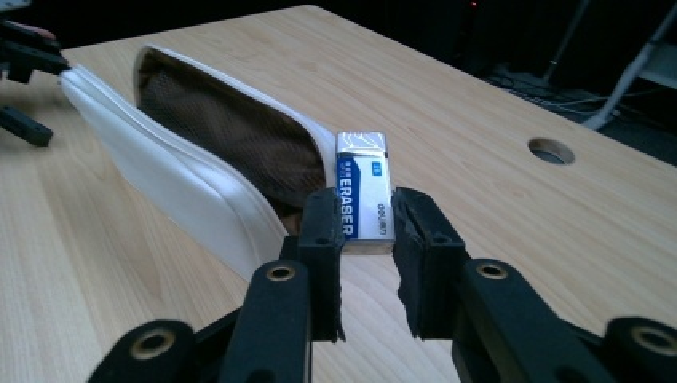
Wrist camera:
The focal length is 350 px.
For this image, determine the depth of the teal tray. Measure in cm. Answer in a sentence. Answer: The camera can't see the teal tray from here.
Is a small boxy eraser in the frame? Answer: Yes.
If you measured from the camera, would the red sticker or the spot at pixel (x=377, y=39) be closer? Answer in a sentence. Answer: I'd need a view that shows the red sticker, and this one doesn't.
